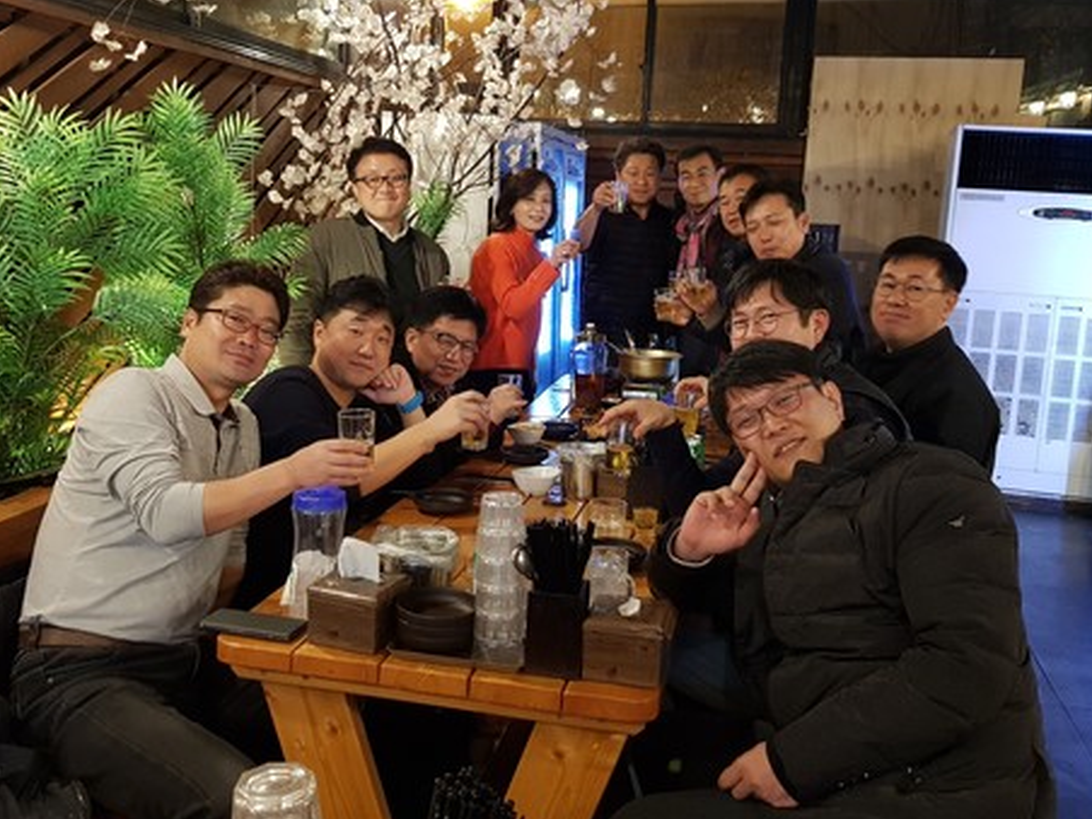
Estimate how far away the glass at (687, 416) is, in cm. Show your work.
Edge pixels: (688, 391), (690, 437)
Physical span ≈ 11.1 cm
Span in the image = √((690 − 688)² + (437 − 391)²) = 46 px
Focal length ≈ 1090 px
Depth = focal length × physical span ÷ span in the image = 1090 × 11.1 ÷ 46 = 263.0 cm
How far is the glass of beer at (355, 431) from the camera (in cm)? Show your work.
Edge pixels: (368, 407), (368, 454)
Physical span ≈ 8.1 cm
Span in the image = 454 − 407 = 47 px
Depth = focal length × physical span ÷ span in the image = 1090 × 8.1 ÷ 47 = 187.9 cm
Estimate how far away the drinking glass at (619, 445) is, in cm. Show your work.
Edge pixels: (623, 420), (618, 474)
Physical span ≈ 11.7 cm
Span in the image = √((623 − 618)² + (474 − 420)²) = 54 px
Depth = focal length × physical span ÷ span in the image = 1090 × 11.7 ÷ 54 = 236.2 cm
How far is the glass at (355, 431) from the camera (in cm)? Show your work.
Edge pixels: (368, 407), (368, 454)
Physical span ≈ 8.1 cm
Span in the image = 454 − 407 = 47 px
Depth = focal length × physical span ÷ span in the image = 1090 × 8.1 ÷ 47 = 187.9 cm
